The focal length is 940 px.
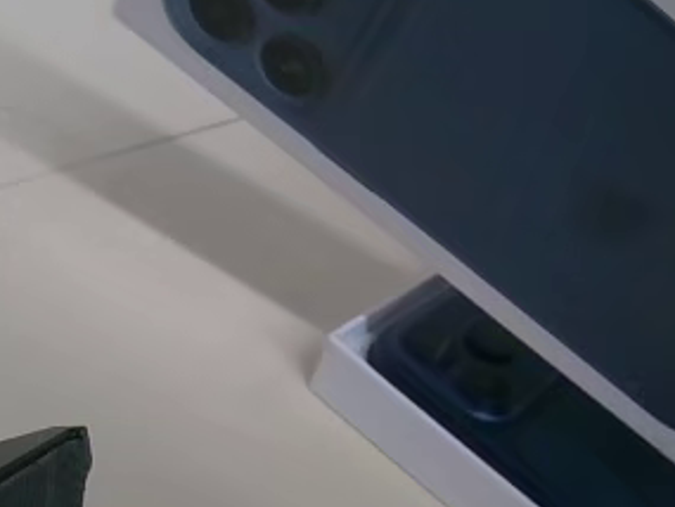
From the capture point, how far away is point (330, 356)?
0.24m

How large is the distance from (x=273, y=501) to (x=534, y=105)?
0.11 m

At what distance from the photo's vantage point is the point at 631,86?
0.15 meters

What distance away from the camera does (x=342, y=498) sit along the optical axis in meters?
0.23

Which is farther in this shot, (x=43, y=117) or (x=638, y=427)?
(x=43, y=117)

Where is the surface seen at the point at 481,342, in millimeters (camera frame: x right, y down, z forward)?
(40, 25, 261)

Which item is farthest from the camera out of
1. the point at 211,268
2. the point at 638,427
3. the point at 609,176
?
the point at 211,268

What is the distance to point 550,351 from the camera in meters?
0.21

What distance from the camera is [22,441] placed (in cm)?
9.2

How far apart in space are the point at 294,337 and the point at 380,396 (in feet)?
0.12

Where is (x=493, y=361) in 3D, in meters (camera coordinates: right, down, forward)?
(0.043, 0.030, 0.256)

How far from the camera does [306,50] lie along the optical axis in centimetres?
19.0

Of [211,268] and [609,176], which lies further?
[211,268]

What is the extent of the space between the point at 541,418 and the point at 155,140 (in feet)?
0.51

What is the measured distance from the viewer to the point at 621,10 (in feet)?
0.49

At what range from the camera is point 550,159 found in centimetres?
17.4

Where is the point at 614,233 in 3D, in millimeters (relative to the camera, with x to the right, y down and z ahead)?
(52, -3, 176)

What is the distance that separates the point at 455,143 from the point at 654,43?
4.5 cm

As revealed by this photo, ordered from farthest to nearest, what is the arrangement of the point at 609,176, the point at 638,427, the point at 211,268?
1. the point at 211,268
2. the point at 638,427
3. the point at 609,176

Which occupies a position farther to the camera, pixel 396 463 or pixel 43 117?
pixel 43 117

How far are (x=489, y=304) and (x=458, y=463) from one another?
45 millimetres

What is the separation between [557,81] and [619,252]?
3.7 centimetres

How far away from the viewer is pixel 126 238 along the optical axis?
27.4 centimetres
